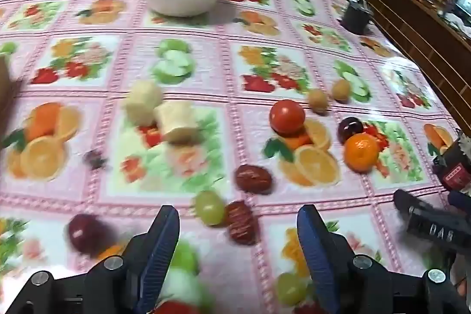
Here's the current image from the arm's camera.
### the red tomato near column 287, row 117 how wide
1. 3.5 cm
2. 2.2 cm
1

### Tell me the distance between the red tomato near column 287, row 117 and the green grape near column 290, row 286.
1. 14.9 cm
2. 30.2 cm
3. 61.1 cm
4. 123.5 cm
1

